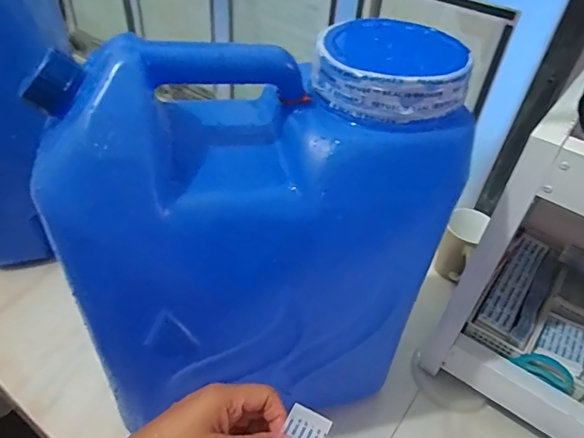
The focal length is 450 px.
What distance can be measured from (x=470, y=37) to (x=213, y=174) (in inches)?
18.70

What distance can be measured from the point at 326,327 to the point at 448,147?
0.602 feet

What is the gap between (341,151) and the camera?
1.024ft

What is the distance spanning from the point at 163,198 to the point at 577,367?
0.514m

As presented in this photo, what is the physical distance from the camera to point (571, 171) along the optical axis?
0.372 m

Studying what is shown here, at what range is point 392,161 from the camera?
1.065ft

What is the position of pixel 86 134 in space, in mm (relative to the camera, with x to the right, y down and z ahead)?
(-122, -50, 277)

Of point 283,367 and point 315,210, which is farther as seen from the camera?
point 283,367

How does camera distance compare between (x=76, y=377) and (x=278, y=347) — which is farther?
(x=76, y=377)

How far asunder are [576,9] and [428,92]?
1.182 ft

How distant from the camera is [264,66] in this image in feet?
1.098

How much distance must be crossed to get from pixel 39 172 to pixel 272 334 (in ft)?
0.697

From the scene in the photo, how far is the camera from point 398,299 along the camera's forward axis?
1.389ft

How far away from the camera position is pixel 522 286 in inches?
23.82

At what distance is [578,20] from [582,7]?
1.4 centimetres

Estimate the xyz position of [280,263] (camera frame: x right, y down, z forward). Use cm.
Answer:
(-0.8, 3.4, 33.9)

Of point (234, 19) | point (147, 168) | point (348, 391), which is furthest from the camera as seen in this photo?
point (234, 19)

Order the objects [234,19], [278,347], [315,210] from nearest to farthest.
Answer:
[315,210]
[278,347]
[234,19]

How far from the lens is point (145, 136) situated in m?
0.288

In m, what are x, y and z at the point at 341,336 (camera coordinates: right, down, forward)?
(0.047, 0.109, 0.416)

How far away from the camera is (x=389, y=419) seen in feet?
1.807

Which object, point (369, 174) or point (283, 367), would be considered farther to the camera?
point (283, 367)

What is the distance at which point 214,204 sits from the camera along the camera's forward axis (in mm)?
308
